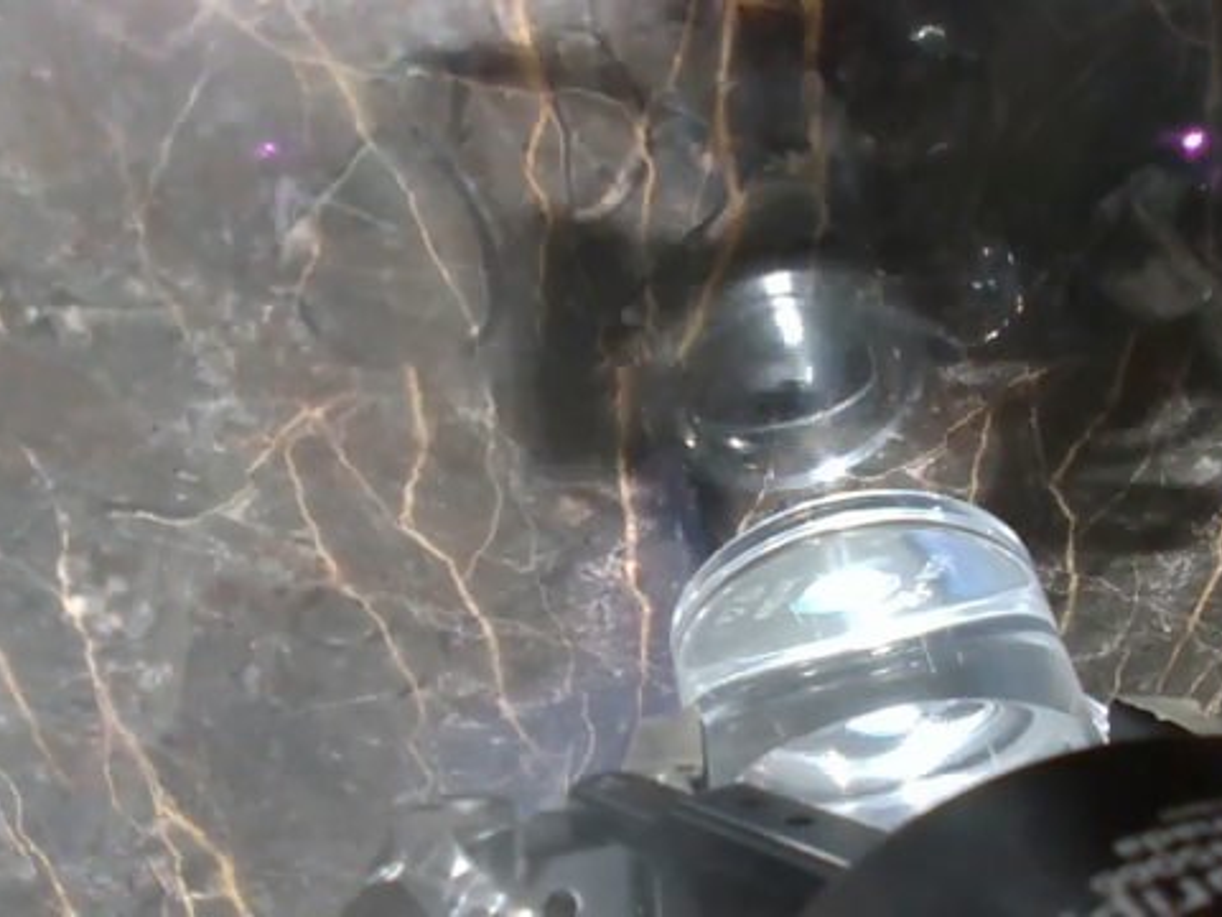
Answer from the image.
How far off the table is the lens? The camera is at 7.2 in.
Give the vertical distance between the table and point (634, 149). Its height is 0.0 in.
